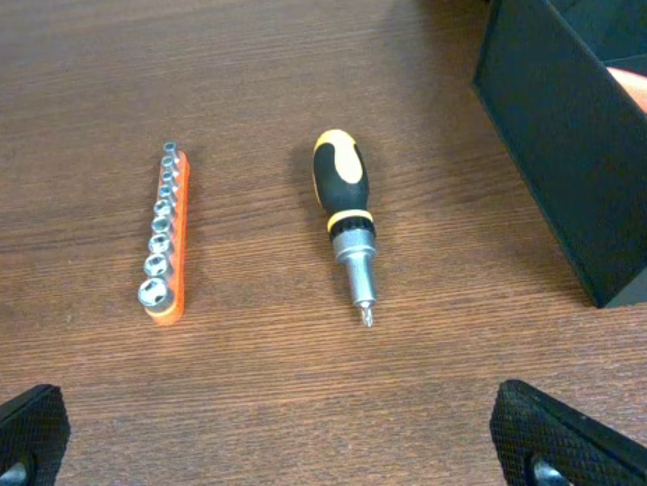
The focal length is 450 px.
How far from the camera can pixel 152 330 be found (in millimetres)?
232

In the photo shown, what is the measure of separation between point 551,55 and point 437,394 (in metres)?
0.17

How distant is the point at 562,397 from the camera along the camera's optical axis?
0.21 m

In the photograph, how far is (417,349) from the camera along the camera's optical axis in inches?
8.69

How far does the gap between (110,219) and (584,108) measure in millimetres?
264

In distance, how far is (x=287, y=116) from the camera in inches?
12.68

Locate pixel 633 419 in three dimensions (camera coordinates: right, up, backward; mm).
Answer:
(129, -74, -200)

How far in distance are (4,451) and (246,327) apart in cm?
16.2

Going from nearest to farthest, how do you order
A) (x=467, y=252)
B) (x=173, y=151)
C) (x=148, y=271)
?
(x=148, y=271) < (x=467, y=252) < (x=173, y=151)

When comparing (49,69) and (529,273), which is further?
(49,69)

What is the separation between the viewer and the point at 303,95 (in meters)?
0.33

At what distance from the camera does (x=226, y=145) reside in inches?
12.16

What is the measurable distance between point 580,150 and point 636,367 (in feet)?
0.33

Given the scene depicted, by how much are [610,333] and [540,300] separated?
0.03m

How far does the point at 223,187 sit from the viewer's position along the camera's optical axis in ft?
0.94

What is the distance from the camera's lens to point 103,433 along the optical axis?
202mm

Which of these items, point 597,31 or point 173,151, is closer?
point 173,151

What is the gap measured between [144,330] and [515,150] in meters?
0.24

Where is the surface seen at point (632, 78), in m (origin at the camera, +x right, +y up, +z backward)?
(0.185, 0.099, -0.289)

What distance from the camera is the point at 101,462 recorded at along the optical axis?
0.640 feet

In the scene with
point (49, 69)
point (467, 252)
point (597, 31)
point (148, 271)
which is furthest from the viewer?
point (49, 69)

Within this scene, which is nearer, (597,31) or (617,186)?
(617,186)

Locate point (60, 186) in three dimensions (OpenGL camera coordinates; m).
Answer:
(-0.181, 0.039, -0.296)
